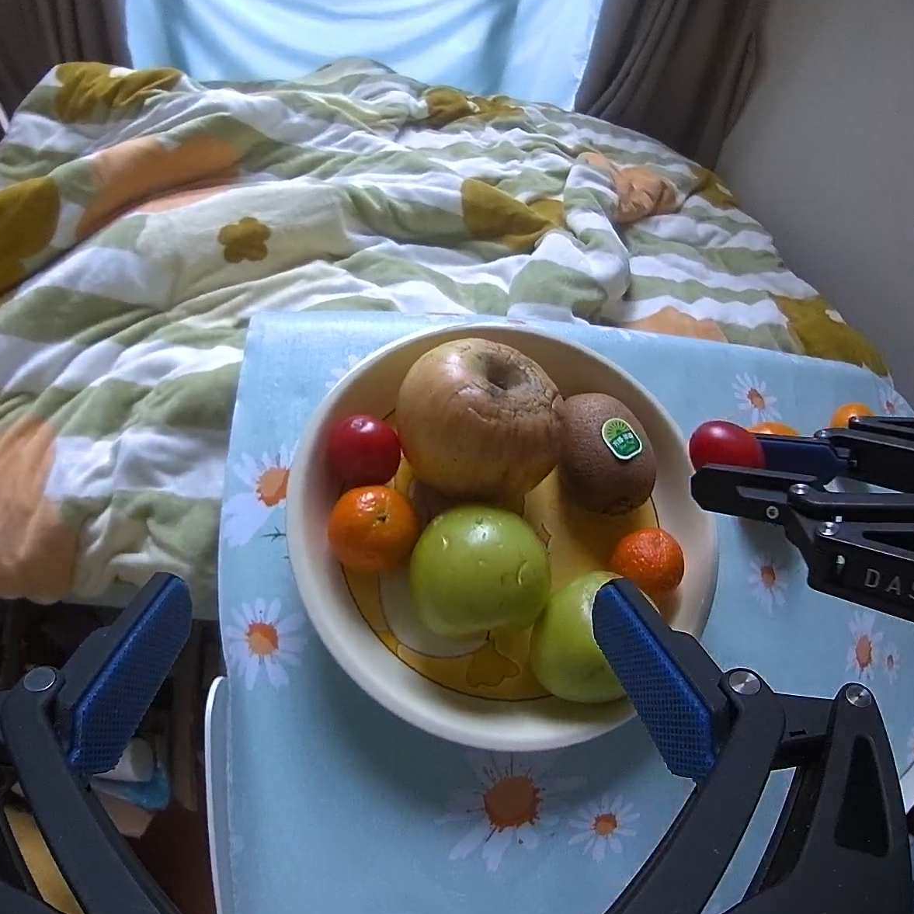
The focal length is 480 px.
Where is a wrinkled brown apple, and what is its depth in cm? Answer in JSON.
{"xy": [477, 424], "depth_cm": 17.0}
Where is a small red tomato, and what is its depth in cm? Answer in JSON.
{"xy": [718, 441], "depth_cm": 15.6}
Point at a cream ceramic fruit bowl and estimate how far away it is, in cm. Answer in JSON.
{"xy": [481, 697], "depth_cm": 17.3}
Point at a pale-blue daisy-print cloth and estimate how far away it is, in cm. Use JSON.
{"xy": [382, 851], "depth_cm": 14.3}
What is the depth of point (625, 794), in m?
0.158
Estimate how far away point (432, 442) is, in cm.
17.9
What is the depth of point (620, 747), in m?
0.170
